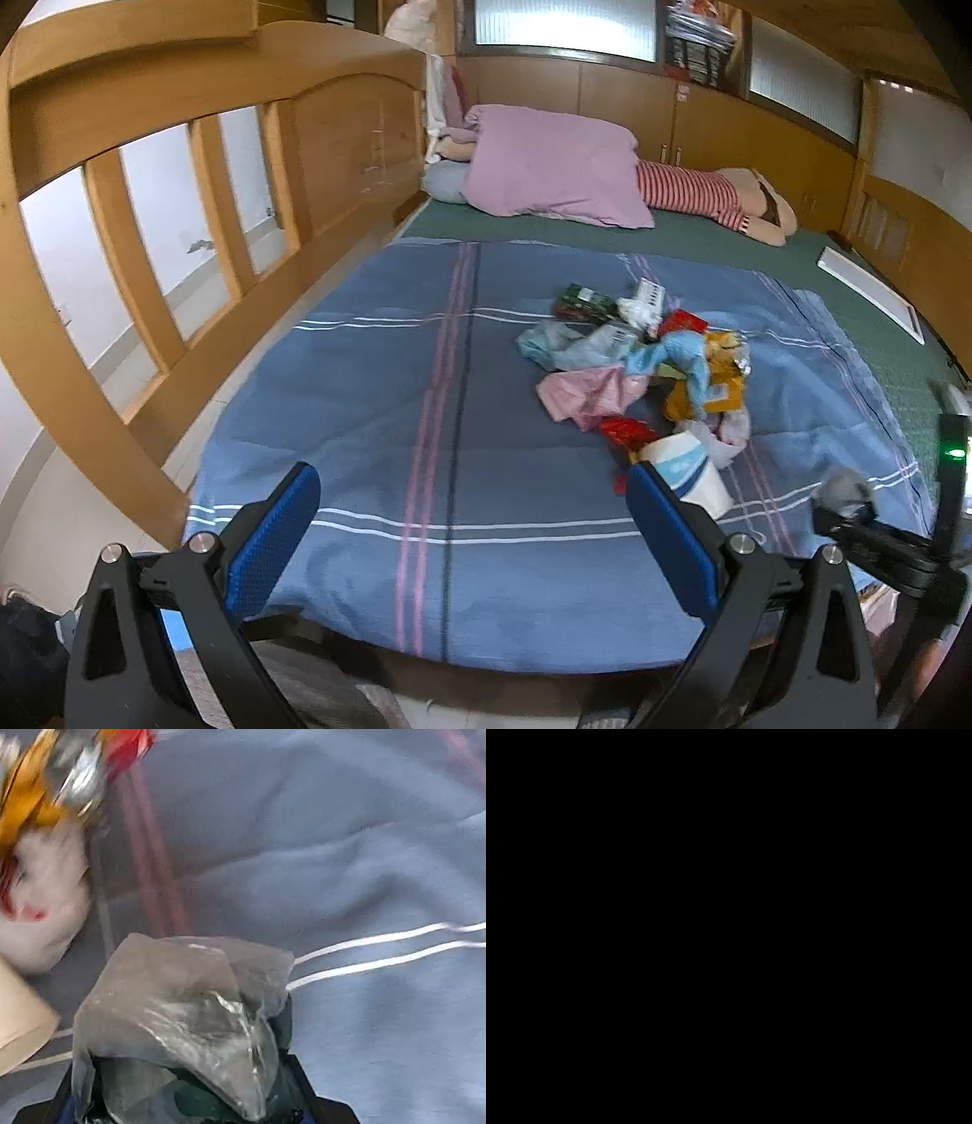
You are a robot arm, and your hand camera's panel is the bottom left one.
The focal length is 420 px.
Prompt: How far do you reckon point (120, 749) is from the crumpled plastic bag at (187, 1036)?
(A) 115.4 cm
(B) 61.6 cm
(C) 32.9 cm
Response: (C) 32.9 cm

Prompt: Can you measure point (175, 1056) to point (90, 971)?
(A) 32.0 cm
(B) 15.8 cm
(C) 7.8 cm
(D) 3.9 cm
Response: (B) 15.8 cm

Prompt: I'm wondering how far point (14, 884) is from point (320, 1073).
(A) 10.9 cm
(B) 29.5 cm
(C) 17.9 cm
(D) 6.6 cm
Response: (C) 17.9 cm

Prompt: What's the depth to point (45, 876)?
(A) 3.4 cm
(B) 6.1 cm
(C) 19.8 cm
(D) 11.0 cm
Response: (C) 19.8 cm

Prompt: Distance, point (45, 876) to point (31, 1088)?
(A) 23.9 cm
(B) 11.0 cm
Response: (B) 11.0 cm

Prompt: What's the z-distance of the crumpled plastic bag at (187, 1036) from the camera?
(A) 4.1 cm
(B) 8.9 cm
Response: (B) 8.9 cm

Prompt: Figure out the depth difference between point (320, 1073) and the closer point (175, 1056)
(A) 14.0 cm
(B) 10.0 cm
(C) 7.1 cm
Response: (B) 10.0 cm

Prompt: Say the depth of point (31, 1088).
(A) 13.0 cm
(B) 18.7 cm
Response: (B) 18.7 cm

